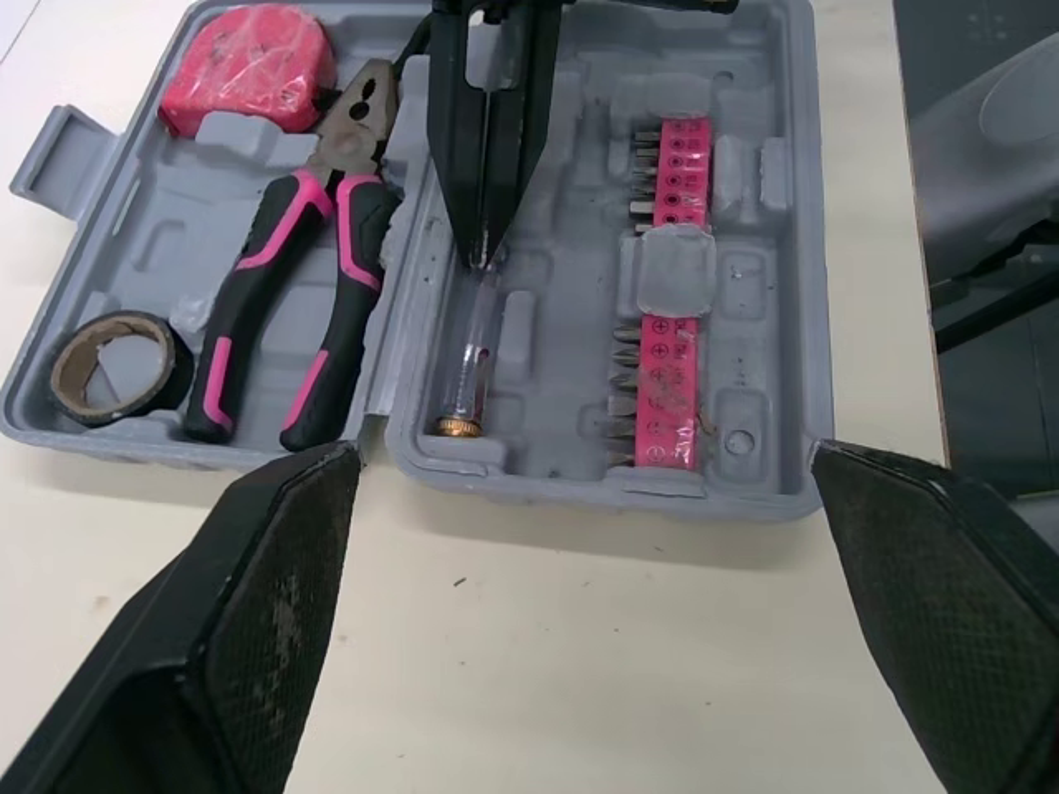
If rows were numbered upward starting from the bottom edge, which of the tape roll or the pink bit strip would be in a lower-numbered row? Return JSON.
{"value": "the tape roll"}

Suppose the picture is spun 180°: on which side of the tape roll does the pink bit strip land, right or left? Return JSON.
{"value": "left"}

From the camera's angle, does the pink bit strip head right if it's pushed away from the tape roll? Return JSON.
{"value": "yes"}

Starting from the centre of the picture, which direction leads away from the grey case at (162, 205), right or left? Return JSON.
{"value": "right"}

